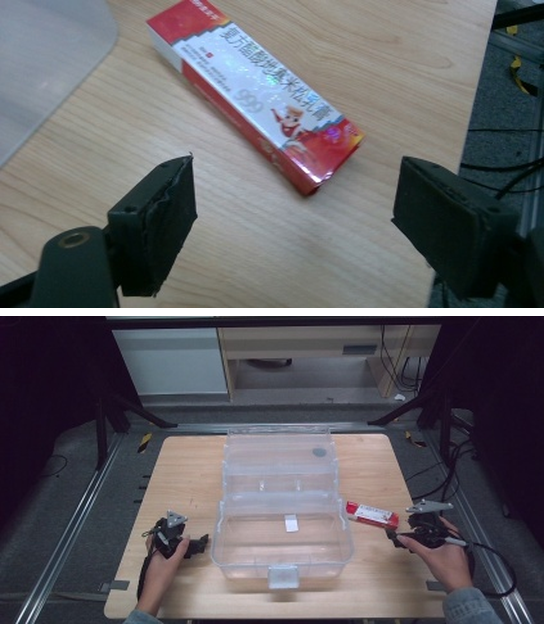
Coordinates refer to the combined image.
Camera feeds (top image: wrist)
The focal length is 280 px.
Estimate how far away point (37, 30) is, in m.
0.166
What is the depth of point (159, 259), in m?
0.070
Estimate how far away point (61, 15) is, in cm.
16.4
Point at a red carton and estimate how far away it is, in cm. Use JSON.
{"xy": [257, 96], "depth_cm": 15.2}
